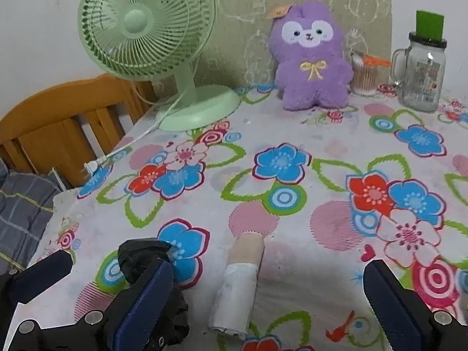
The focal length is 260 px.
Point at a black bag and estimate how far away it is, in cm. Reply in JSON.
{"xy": [140, 257], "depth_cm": 21.4}
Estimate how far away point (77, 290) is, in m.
0.23
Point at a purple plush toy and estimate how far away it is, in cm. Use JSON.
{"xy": [310, 58], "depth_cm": 40.3}
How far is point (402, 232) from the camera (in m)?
0.24
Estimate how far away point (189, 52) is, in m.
0.35
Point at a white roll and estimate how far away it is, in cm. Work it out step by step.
Position in the image: (237, 285)
Opposite edges: (222, 278), (256, 287)
Size in the image = √((256 − 222)² + (287 − 278)²) = 35 px
True size ≈ 3.0 cm
Depth = focal length × true size ÷ size in the image = 260 × 3.0 ÷ 35 = 22.3 cm
